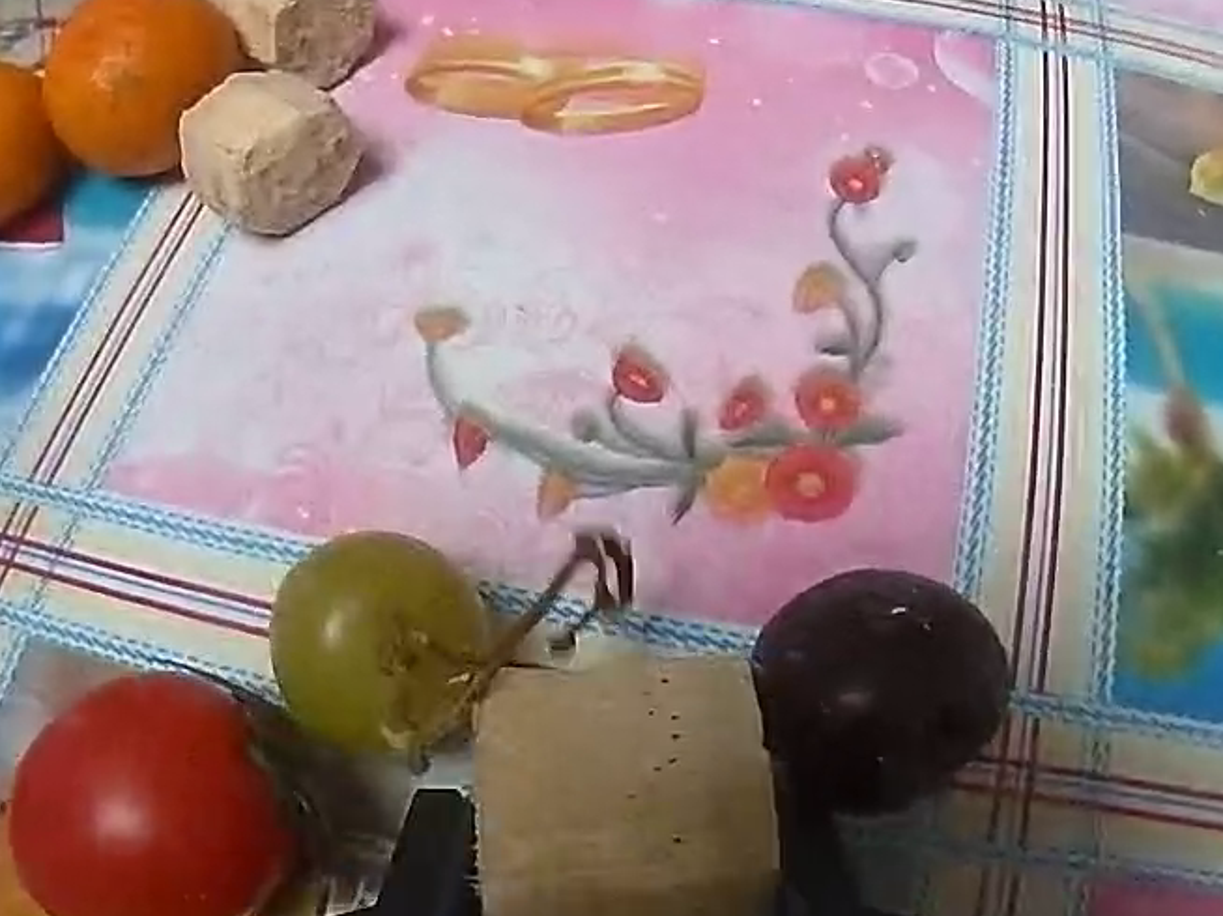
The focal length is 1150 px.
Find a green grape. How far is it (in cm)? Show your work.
Position in the image: (374, 640)
Opposite edges: (338, 747), (420, 541)
Size in the image = sqrt((420 - 338)^2 + (747 - 541)^2) = 222 px
True size ≈ 2.4 cm
Distance from the camera = focal length * true size / size in the image = 1150 * 2.4 / 222 = 12.4 cm
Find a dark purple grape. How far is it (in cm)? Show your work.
Position in the image: (876, 688)
Opposite edges: (800, 591), (953, 776)
Size in the image = sqrt((953 - 800)^2 + (776 - 591)^2) = 240 px
True size ≈ 2.6 cm
Distance from the camera = focal length * true size / size in the image = 1150 * 2.6 / 240 = 12.5 cm
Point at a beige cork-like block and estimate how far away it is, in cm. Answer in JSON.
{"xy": [623, 819], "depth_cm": 10.3}
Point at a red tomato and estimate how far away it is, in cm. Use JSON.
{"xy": [146, 810], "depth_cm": 10.8}
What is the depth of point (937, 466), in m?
0.149
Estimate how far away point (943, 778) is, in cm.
11.6
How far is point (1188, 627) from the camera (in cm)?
13.4
